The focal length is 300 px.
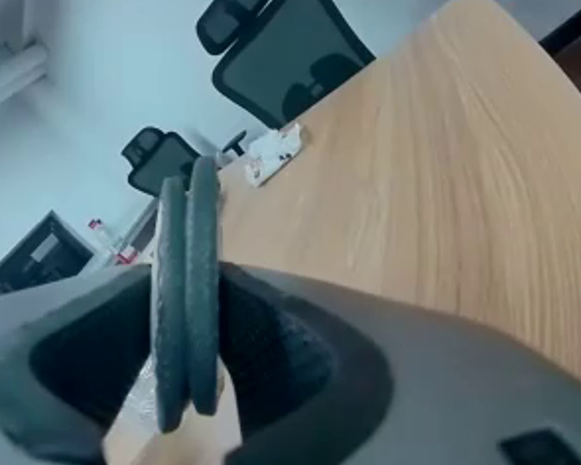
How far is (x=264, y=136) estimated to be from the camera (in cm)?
66.6

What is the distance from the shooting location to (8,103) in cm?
197.2

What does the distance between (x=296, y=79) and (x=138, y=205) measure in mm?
2348

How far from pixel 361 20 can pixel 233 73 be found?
0.692 metres

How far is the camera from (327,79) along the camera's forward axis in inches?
38.12

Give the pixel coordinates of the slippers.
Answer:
(188, 286)

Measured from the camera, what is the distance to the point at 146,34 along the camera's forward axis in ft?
4.634

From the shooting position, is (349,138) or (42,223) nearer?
(349,138)

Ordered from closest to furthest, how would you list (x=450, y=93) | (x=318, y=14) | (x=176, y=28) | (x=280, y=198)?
(x=450, y=93) < (x=280, y=198) < (x=318, y=14) < (x=176, y=28)

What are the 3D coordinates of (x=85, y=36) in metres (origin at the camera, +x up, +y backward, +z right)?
(1.380, -1.484, -1.451)

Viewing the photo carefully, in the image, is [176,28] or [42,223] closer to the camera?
[176,28]

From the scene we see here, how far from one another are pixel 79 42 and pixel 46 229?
1.869 m

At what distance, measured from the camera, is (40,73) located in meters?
1.843

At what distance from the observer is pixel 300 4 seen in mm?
844

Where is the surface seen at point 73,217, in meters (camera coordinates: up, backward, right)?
(0.012, -2.460, -2.069)

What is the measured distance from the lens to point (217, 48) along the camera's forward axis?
0.930 m

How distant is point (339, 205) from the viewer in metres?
0.416

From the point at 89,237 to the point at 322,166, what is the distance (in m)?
2.864
